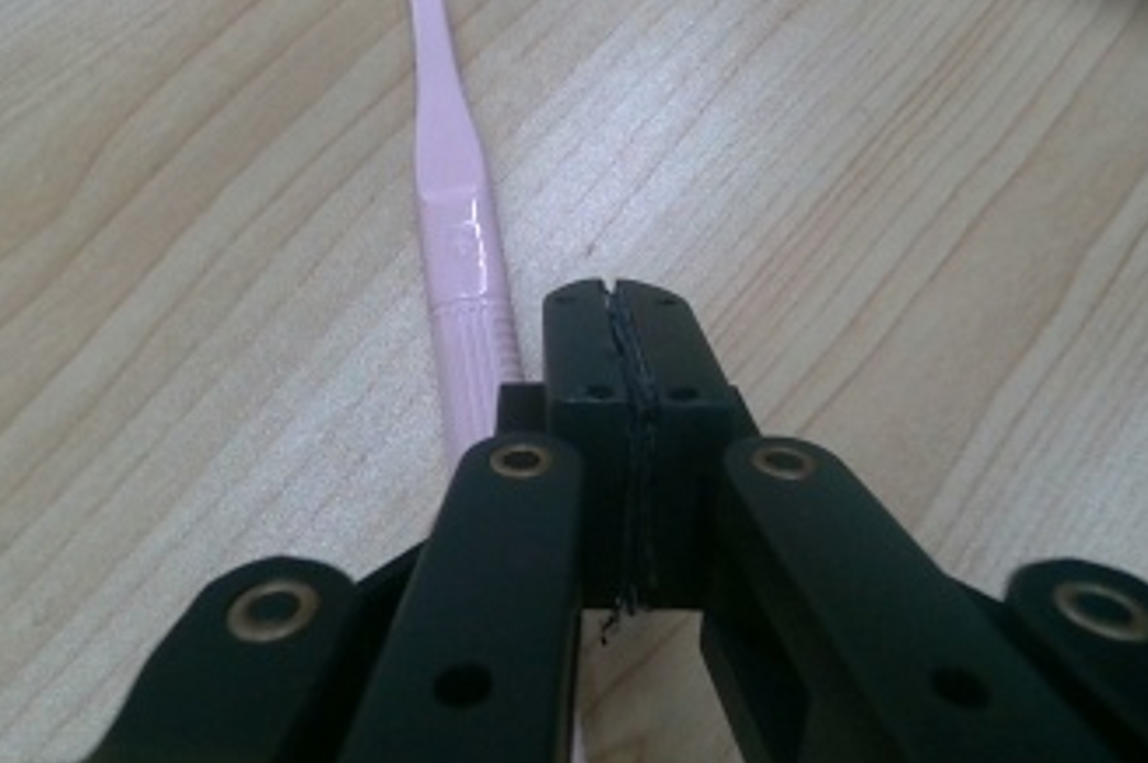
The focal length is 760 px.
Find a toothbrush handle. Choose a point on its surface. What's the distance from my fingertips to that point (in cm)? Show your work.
Where the fingertips would meet: pixel (628, 370), depth ~ 11.2 cm
Toothbrush handle: pixel (442, 201), depth ~ 12.7 cm
Ahead = object depth - fingertip depth = 12.7 - 11.2 = 1.5 cm
Right of the fingertips ~ -3.0 cm
Down from the fingertips ~ -2.8 cm
Total distance = sqrt(ahead**2 + right**2 + down**2) = sqrt(1.5**2 + (-3.0)**2 + (-2.8)**2) = 4.4 cm
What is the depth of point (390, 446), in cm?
11.6
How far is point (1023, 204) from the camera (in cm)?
13.1
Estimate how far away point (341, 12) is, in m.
0.137
